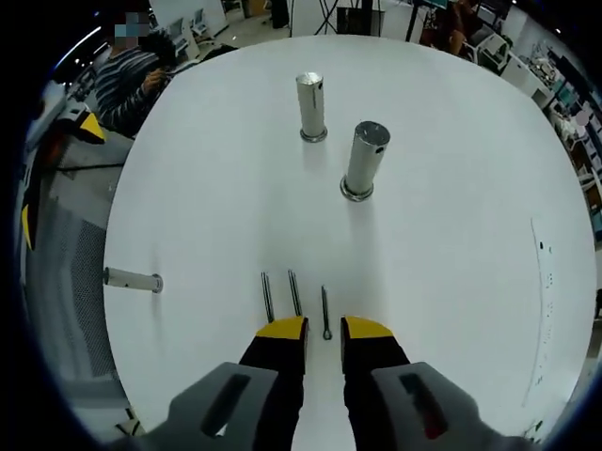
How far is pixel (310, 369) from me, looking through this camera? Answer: Approx. 11.8 cm
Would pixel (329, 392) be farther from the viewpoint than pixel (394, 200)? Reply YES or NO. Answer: NO
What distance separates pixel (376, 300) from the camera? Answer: Approx. 13.0 cm
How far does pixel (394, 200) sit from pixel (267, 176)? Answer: Approx. 10.7 cm
